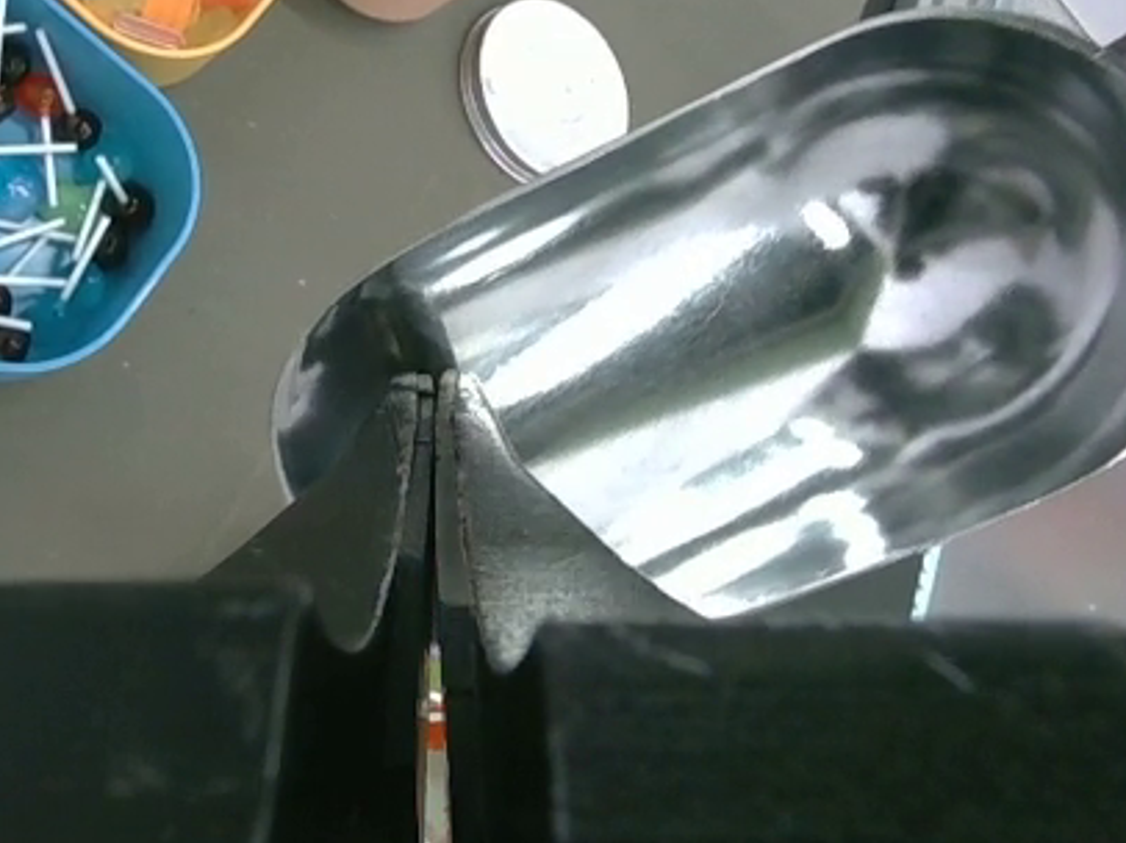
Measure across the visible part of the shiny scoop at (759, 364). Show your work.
Physical size ≈ 6.4 cm
Edge pixels: (650, 128), (855, 571)
Size in pixels = √((855 − 650)² + (571 − 128)²) = 488 px
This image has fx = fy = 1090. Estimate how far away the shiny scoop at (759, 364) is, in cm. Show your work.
Distance from the camera = focal length × physical size ÷ size in pixels = 1090 × 6.4 ÷ 488 = 14.3 cm
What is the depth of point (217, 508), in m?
0.361
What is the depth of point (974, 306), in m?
0.132
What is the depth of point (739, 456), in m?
0.147
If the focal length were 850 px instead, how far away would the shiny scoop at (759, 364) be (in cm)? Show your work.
Distance from the camera = focal length × physical size ÷ size in pixels = 850 × 6.4 ÷ 488 = 11.1 cm
